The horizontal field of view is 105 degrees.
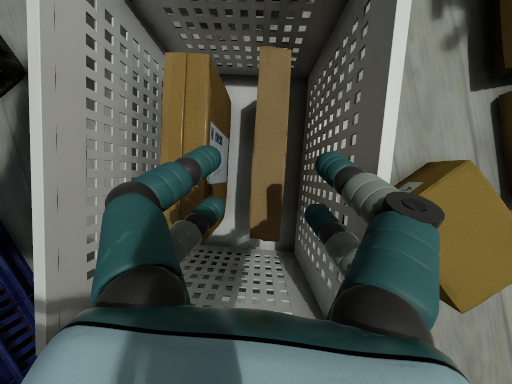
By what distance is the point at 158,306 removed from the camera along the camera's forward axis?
41 millimetres

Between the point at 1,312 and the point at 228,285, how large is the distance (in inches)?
15.96

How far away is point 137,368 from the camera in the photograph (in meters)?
0.027

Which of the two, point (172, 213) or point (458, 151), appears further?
point (458, 151)

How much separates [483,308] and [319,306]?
0.361m

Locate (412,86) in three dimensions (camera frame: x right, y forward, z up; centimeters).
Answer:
(25.7, 32.3, 17.3)

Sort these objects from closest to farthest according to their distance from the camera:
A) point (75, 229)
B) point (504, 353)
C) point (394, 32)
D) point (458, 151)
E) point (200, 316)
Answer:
1. point (200, 316)
2. point (394, 32)
3. point (75, 229)
4. point (458, 151)
5. point (504, 353)

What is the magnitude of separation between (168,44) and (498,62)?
501 millimetres

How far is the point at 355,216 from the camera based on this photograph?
0.157 metres

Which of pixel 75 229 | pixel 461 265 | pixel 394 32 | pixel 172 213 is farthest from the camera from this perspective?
pixel 461 265

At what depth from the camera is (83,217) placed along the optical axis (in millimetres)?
178

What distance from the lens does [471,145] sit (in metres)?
0.326

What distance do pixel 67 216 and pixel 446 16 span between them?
1.865ft

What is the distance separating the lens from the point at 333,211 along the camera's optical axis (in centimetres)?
20.0

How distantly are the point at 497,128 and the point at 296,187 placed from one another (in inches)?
13.36

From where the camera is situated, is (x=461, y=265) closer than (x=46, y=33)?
No

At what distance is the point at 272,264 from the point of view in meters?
0.304

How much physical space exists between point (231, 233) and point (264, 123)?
212mm

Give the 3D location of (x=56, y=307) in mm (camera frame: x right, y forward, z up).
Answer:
(-163, 160, -94)

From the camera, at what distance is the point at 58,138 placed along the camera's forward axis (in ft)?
0.503

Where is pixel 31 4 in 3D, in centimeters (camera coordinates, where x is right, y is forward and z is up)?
(-15.4, 13.5, 12.9)

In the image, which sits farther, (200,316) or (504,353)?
(504,353)

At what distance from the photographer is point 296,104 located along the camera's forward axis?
0.330 metres
